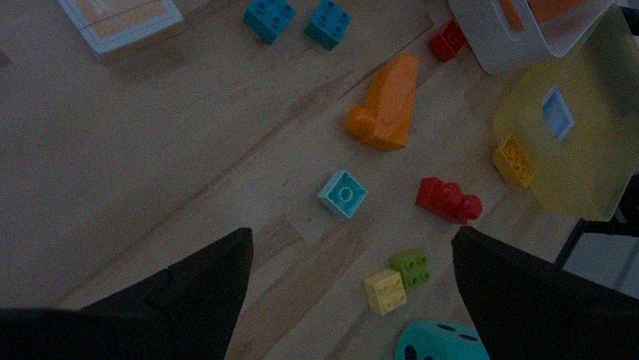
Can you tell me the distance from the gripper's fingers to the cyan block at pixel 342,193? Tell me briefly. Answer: Measured from the fingertips, the cyan block at pixel 342,193 is 18.7 cm away.
